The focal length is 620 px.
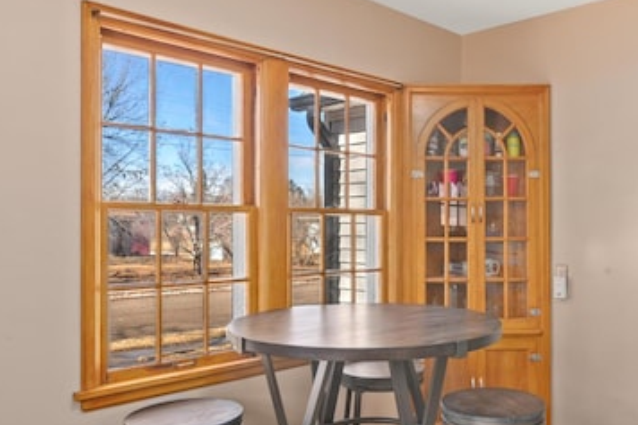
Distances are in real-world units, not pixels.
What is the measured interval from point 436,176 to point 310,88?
36.2 inches

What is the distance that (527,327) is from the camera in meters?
3.50

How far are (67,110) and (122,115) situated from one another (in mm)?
268

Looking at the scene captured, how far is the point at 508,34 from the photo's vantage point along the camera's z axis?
12.6ft

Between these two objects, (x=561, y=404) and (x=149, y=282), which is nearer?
(x=149, y=282)

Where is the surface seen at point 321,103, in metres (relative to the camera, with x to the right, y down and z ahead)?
(0.03, -0.58, 3.44)

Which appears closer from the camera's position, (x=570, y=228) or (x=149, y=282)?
(x=149, y=282)

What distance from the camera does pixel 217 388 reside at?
2817 mm

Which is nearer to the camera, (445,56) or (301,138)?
(301,138)

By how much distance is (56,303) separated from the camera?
2.43 m

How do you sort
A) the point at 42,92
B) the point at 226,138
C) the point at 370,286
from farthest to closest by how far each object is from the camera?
the point at 370,286, the point at 226,138, the point at 42,92

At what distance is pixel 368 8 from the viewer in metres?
3.56

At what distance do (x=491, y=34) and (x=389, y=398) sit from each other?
2362 millimetres

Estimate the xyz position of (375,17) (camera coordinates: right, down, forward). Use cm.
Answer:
(33, -109, 359)

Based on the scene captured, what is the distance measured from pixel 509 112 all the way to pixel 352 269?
1.33 metres

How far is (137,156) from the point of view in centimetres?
277

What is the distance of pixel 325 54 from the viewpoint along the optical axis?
3.33m

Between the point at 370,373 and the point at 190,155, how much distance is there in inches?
49.9

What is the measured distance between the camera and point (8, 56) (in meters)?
2.39

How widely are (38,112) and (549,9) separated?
272 cm

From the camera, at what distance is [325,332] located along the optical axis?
2.02m

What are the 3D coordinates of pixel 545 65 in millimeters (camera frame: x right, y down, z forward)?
(1356, -878, 3631)

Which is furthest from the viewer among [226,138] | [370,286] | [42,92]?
[370,286]
